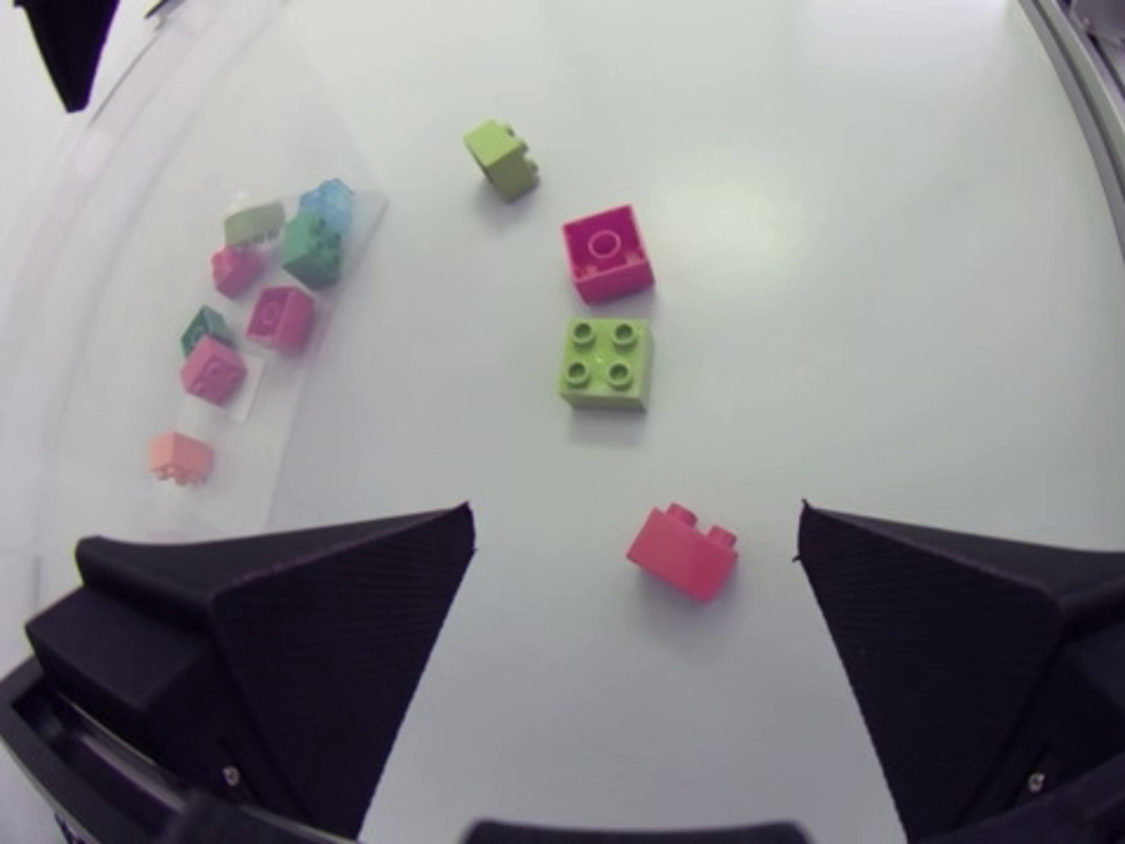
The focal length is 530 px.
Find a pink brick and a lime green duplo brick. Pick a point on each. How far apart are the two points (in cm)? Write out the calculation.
Pink brick: pixel (690, 559), depth ≈ 16.1 cm
Lime green duplo brick: pixel (605, 348), depth ≈ 20.2 cm
Difference in the image plane ≈ 7.5 cm
Depth difference = 20.2 - 16.1 = 4.1 cm
Total distance = √(difference in the image plane² + depth difference²) = √(7.5² + 4.1²) = 8.5 cm
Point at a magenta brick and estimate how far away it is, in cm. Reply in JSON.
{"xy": [216, 364], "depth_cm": 18.6}
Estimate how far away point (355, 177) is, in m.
0.249
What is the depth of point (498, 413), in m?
0.222
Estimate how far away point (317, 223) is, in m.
0.230
